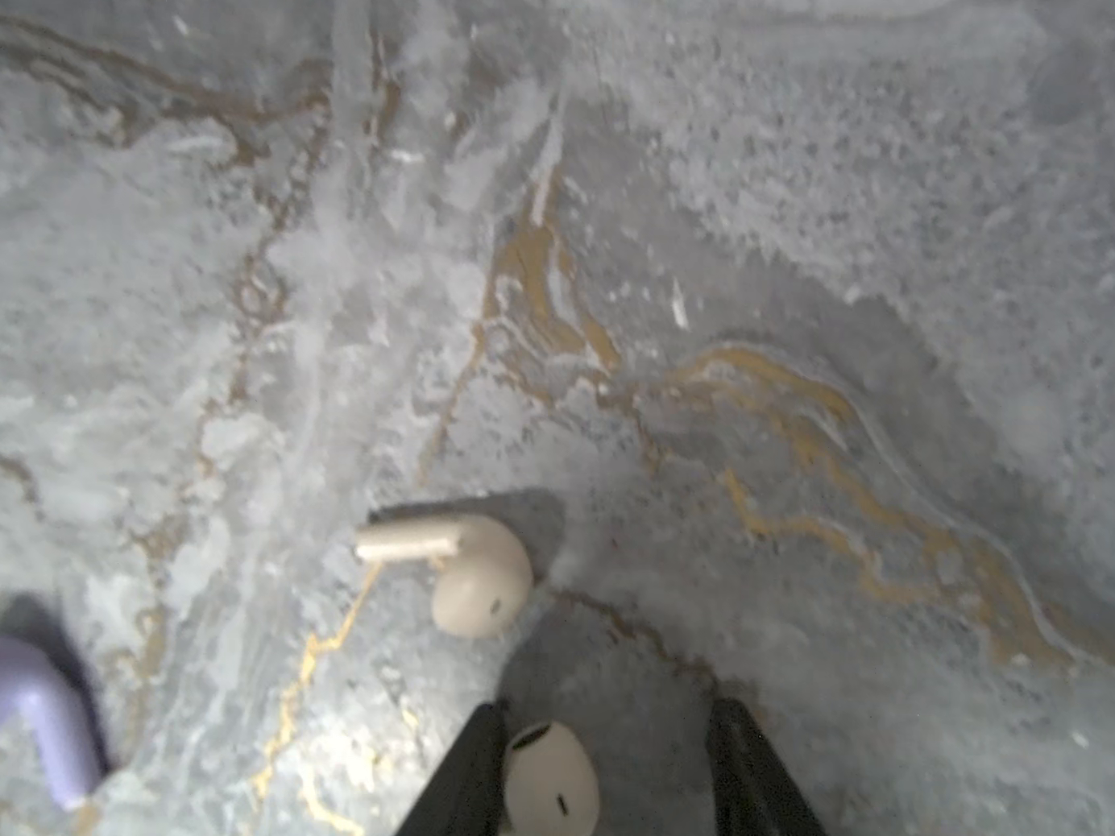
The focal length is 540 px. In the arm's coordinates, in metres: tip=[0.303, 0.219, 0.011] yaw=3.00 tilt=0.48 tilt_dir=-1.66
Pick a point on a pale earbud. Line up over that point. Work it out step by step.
Pale earbud: at (552, 792)
Where the gripper would land: (605, 724)
Error right in the image ≈ -0.008 m
Error up in the image ≈ -0.005 m
Image right, in the arm's axes = (cos(yaw), sin(yaw)) = (cos(3.00), sin(3.00)) = (-0.990, 0.141)
Image up, in the arm's axes = (-sin(yaw), cos(yaw)) = (-0.141, -0.990)
Move = error right × image right + error up × image up = -0.008 × (-0.990, 0.141) + (-0.005) × (-0.141, -0.990) = (0.009, 0.004) m
Goal = tip + move = (0.303, 0.219) + (0.009, 0.004) = (0.312, 0.223) m
Distance to move = √(0.009² + 0.004²) = 0.010 m
Lined up already (within 0.02 m)? 0.010 < 0.02, so yes
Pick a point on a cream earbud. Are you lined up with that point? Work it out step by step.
Cream earbud: at (479, 575)
Where the gripper would land: (605, 724)
Error right in the image ≈ -0.019 m
Error up in the image ≈ 0.028 m
Image right, in the arm's axes = (cos(yaw), sin(yaw)) = (cos(3.00), sin(3.00)) = (-0.990, 0.141)
Image up, in the arm's axes = (-sin(yaw), cos(yaw)) = (-0.141, -0.990)
Move = error right × image right + error up × image up = -0.019 × (-0.990, 0.141) + 0.028 × (-0.141, -0.990) = (0.015, -0.030) m
Goal = tip + move = (0.303, 0.219) + (0.015, -0.030) = (0.318, 0.189) m
Distance to move = √(0.015² + (-0.030)²) = 0.034 m
Lined up (within 0.02 m)? 0.034 ≥ 0.02, so no
